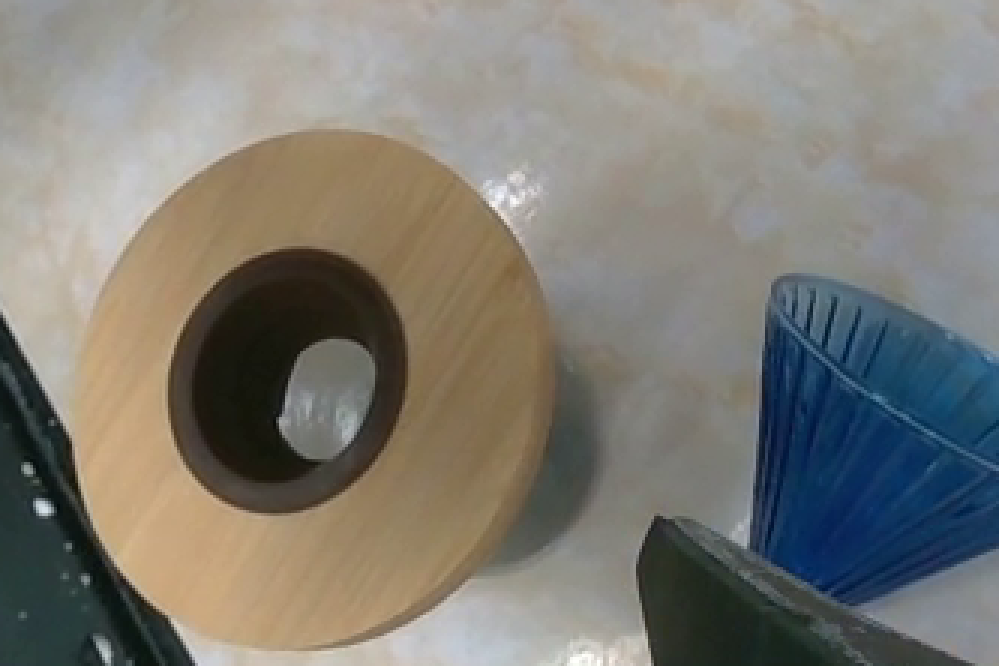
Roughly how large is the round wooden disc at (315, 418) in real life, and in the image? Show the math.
Actual size ≈ 11.7 cm
Opposite edges: (315, 133), (315, 646)
Size in the image = 646 - 133 = 513 px
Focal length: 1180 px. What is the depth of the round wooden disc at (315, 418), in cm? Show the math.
Distance from the camera = focal length * actual size / size in the image = 1180 * 11.7 / 513 = 26.9 cm
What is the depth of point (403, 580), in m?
0.243
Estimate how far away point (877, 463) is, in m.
0.278
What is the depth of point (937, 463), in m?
0.266
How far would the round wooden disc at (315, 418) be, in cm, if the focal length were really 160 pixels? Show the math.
Distance from the camera = focal length * actual size / size in the image = 160 * 11.7 / 513 = 3.6 cm
